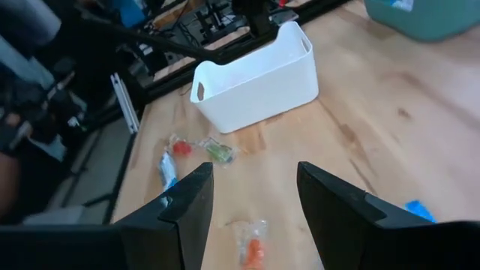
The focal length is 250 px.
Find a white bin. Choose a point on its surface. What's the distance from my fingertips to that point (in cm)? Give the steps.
Where the fingertips would meet: at (262, 174), depth: about 10.9 cm
White bin: at (255, 78), depth: about 33.4 cm
Ahead = object depth - fingertip depth = 33.4 - 10.9 = 22.5 cm
Right of the fingertips: about 1.2 cm
Down from the fingertips: about -9.3 cm
Straight-line distance = sqrt(ahead^2 + right^2 + down^2) = sqrt(22.5^2 + 1.2^2 + (-9.3)^2) = 24.4 cm
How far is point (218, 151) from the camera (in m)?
0.39
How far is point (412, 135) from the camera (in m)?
0.27
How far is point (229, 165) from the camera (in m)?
0.36
